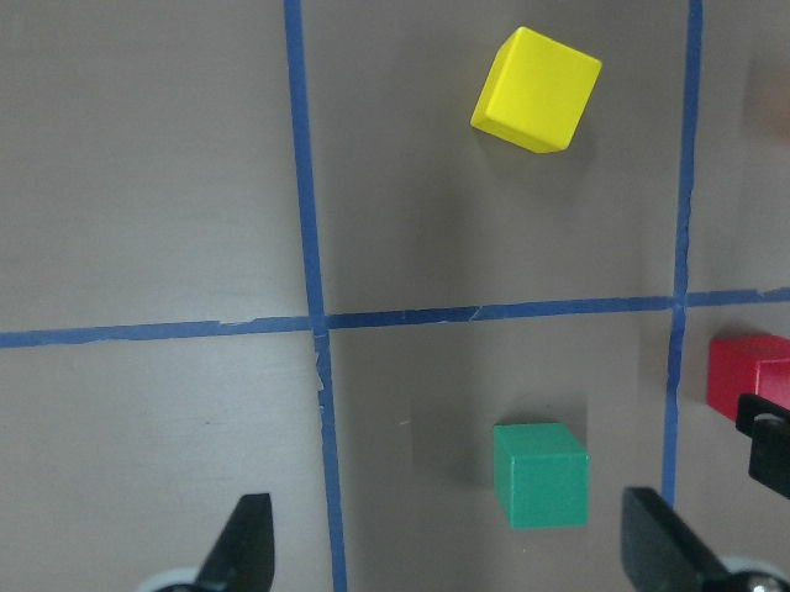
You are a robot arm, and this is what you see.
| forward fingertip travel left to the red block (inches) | 7.7 |
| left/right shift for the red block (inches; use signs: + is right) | +8.0 |
